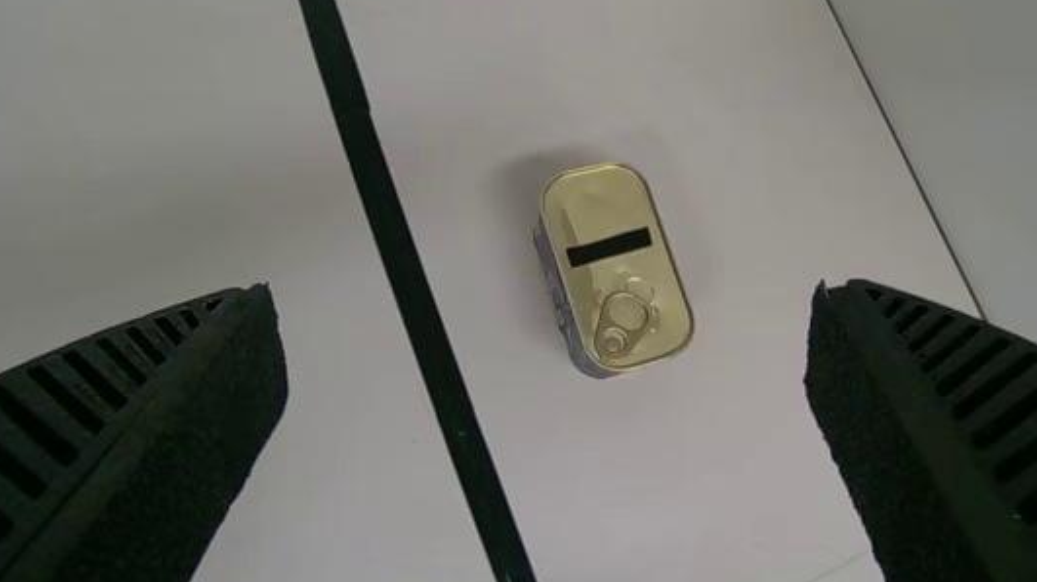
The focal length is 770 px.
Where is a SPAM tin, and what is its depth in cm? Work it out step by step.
Position in the image: (604, 213)
Edge pixels: (575, 168), (641, 366)
Apparent size = sqrt((641 - 575)^2 + (366 - 168)^2) = 209 px
Actual size: about 10.1 cm
Depth = focal length * actual size / apparent size = 770 * 10.1 / 209 = 37.2 cm
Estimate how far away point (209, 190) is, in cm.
38.2
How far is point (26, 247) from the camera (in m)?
0.357
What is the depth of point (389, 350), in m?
0.380
